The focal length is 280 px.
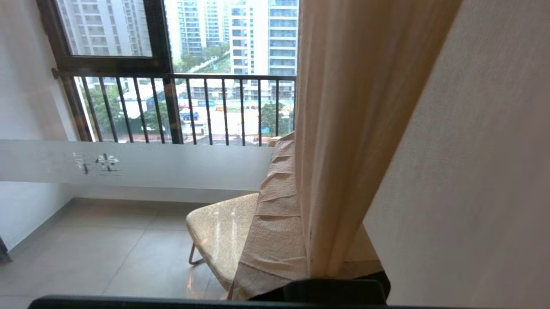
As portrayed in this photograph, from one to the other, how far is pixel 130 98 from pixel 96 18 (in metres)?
0.49

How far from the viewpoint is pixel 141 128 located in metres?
1.91

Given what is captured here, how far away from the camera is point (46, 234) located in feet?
6.06

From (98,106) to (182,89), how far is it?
1.981 ft

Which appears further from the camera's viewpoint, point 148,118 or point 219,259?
point 148,118

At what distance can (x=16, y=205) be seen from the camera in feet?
5.45

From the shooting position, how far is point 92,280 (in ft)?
5.09

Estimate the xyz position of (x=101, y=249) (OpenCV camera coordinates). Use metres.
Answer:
(-1.101, 0.565, 1.735)

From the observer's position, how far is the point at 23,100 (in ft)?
5.39

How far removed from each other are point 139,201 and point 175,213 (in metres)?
0.35

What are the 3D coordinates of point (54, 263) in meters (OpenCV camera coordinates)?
(-1.332, 0.618, 1.656)

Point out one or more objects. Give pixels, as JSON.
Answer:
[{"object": "curtains", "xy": [339, 128]}]

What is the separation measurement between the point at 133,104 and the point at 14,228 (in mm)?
1009

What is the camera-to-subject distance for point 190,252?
1.67 meters

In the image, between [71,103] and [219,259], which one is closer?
[219,259]

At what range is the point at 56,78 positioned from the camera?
176.2 cm

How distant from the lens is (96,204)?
2.12m

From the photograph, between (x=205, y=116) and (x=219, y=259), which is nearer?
(x=219, y=259)
